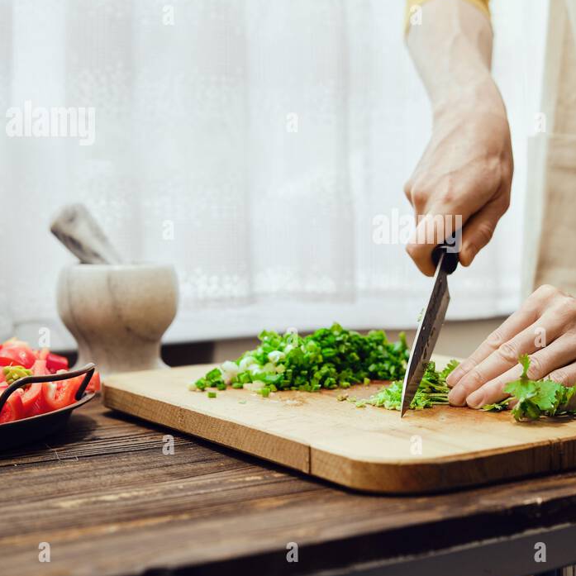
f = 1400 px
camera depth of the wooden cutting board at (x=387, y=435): 106 cm.
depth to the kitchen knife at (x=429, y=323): 118 cm.
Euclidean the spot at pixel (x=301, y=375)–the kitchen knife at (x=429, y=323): 16 cm.
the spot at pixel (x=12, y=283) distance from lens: 153 cm.
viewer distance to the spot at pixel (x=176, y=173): 162 cm.
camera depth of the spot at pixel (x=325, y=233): 173 cm.
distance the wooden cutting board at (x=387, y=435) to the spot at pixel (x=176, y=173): 66 cm.
